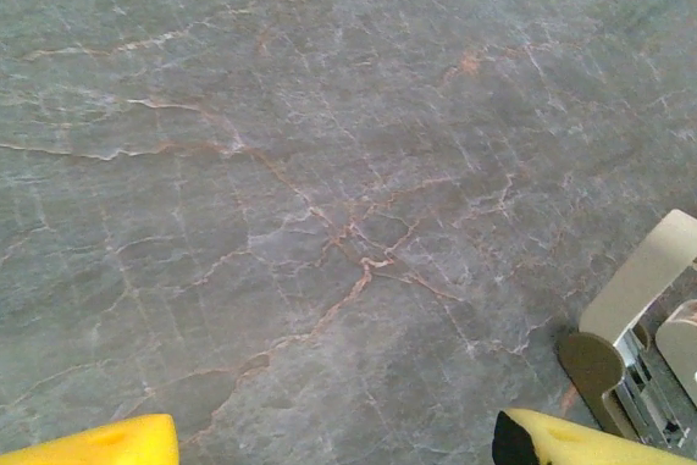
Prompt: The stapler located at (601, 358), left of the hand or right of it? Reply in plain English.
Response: To line up with the stapler located at (601, 358), the gripper must shift right.

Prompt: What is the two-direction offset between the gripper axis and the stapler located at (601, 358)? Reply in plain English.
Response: In the tool frame, pointing the fingers straight at the stapler located at (601, 358) calls for a shift of 10.9 cm right and 4.9 cm down.

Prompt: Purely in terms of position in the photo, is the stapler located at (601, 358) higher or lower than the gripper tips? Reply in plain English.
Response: In the photo, the stapler located at (601, 358) appears higher than the gripper tips.

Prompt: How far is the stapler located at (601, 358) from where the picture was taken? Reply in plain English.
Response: As far as I can tell, the stapler located at (601, 358) is 19.4 cm from the camera.

